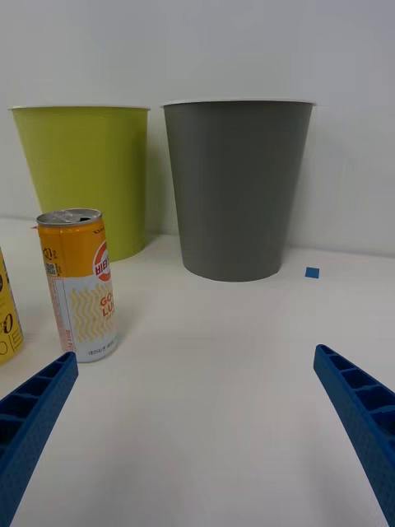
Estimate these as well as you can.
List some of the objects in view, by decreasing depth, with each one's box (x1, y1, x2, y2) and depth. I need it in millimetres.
1. small blue square: [305, 267, 319, 279], 484 mm
2. lime green bin: [12, 106, 149, 261], 439 mm
3. dark gray bin: [164, 100, 314, 282], 384 mm
4. orange and white can: [37, 208, 118, 362], 253 mm

